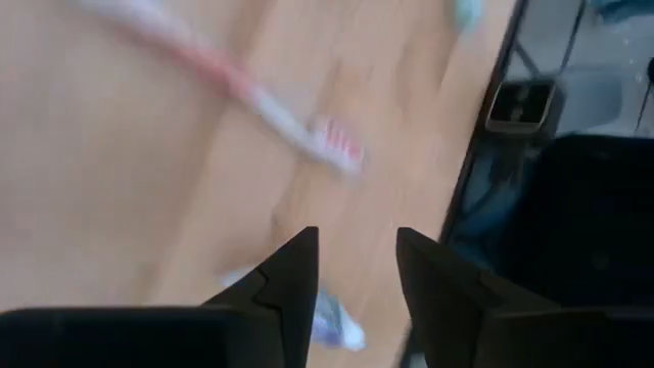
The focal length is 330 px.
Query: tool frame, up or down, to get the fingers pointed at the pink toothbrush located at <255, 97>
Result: up
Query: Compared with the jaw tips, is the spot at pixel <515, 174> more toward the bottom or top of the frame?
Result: top
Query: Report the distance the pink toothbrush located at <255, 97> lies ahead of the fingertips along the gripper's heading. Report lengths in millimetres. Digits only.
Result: 78
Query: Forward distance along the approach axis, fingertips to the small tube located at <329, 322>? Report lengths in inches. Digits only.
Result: 2
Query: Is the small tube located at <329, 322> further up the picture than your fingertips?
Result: no
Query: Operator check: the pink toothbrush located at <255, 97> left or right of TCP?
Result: left
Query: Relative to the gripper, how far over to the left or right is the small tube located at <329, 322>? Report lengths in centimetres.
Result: left 1
